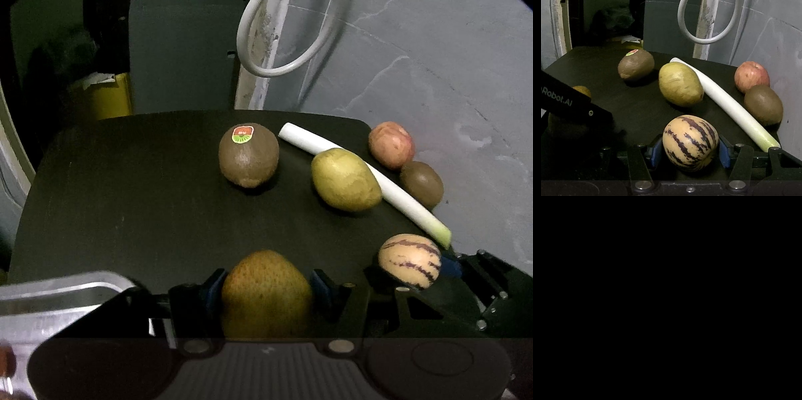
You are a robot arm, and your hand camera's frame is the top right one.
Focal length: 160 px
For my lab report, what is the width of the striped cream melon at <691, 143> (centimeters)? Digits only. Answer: 4.6
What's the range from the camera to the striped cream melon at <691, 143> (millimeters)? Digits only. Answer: 111
